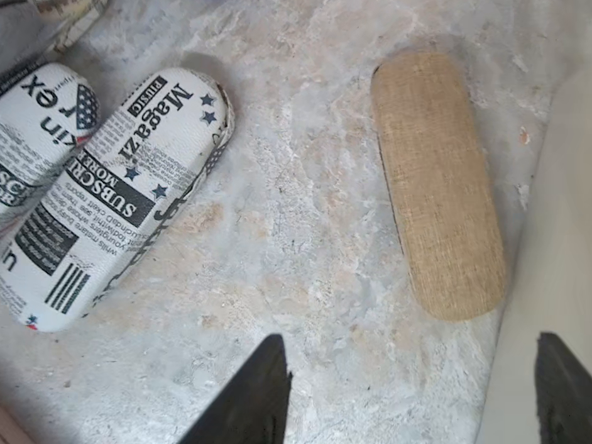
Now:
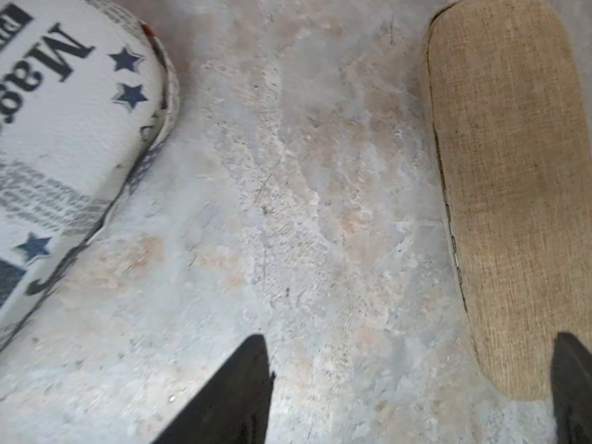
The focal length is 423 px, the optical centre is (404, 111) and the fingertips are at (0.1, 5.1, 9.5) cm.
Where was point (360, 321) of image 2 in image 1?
[339, 266]
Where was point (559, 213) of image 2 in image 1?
[453, 182]
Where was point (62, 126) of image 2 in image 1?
[176, 131]
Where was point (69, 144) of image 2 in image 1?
[178, 141]
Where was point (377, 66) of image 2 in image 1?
[349, 102]
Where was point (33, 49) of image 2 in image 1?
[166, 96]
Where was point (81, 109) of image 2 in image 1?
[185, 123]
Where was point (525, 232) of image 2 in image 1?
[430, 193]
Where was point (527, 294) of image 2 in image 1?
[434, 235]
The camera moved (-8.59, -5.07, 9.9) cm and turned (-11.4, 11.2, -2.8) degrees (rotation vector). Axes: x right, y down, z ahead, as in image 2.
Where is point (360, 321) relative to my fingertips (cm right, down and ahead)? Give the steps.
Match in image 1: (339, 266)
Lens distortion: small
With the camera's turn undone = (339, 266) rotated by (11.4, -11.2, 2.8) degrees = (250, 176)
Parallax in y = 176 − 321 = -145 px
Pixels from centre = 176 − 111 = 65 px
Depth = (focal length × move down − pixels from centre × move ahead) / parallax = (423 × (-5.07) − 65 × 9.9) / (-145) = (-2144.61 − 643.5) / (-145) = -2788.11 / (-145) = 19.2 cm
Right of the camera ≈ -2.0 cm
Down from the camera ≈ 8.9 cm
Offset = (right, down, depth) − fingertips = (-2.0, 8.9, 19.2) − (0.1, 5.1, 9.5) = (-2.1, 3.8, 9.7) cm
If I closed now, would that point be between the fingertips? no
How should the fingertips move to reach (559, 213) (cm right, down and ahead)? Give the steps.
Match in image 1: (453, 182)
Lens distortion: small
With the camera's turn undone = (453, 182) rotated by (11.4, -11.2, 2.8) degrees = (368, 97)
Parallax in x = 368 − 559 = -191 px
Pixels from centre = 368 − 404 = -36 px
Depth = (focal length × move right − pixels from centre × move ahead) / parallax = (423 × (-8.59) − (-36) × 9.9) / (-191) = (-3633.57 − (-356.4)) / (-191) = -3277.17 / (-191) = 17.2 cm
Right of the camera ≈ 6.2 cm
Down from the camera ≈ 3.9 cm
Offset = (right, down, depth) − fingertips = (6.2, 3.9, 17.2) − (0.1, 5.1, 9.5) = (6.1, -1.2, 7.7) cm
If I closed now, would that point be between the fingertips? no
